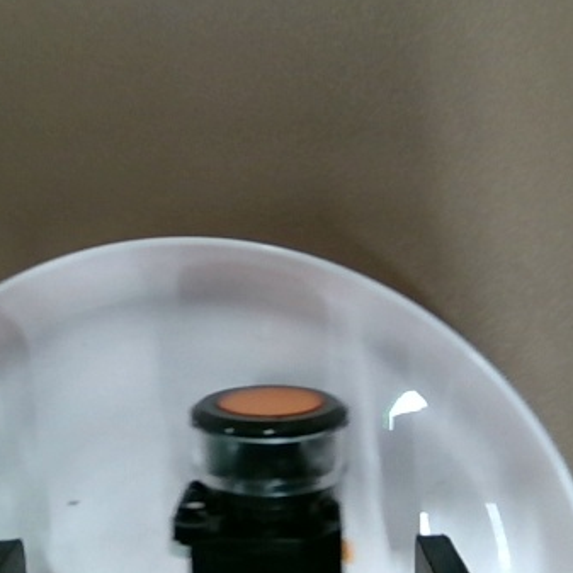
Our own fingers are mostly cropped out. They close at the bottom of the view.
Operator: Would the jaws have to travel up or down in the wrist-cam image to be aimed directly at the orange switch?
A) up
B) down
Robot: A
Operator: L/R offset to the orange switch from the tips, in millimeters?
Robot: right by 11 millimetres
